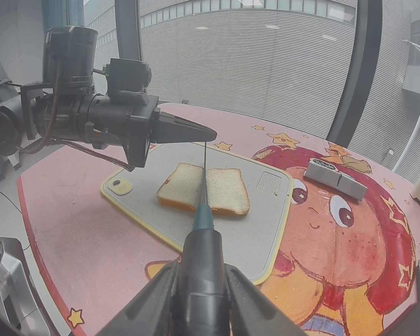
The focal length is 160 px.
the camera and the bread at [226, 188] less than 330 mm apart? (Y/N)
Y.
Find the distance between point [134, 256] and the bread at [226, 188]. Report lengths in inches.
5.2
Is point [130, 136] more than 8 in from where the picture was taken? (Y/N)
N.
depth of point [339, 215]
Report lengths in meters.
0.184
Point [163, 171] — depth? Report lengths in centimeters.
24.0
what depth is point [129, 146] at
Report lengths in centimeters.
12.9
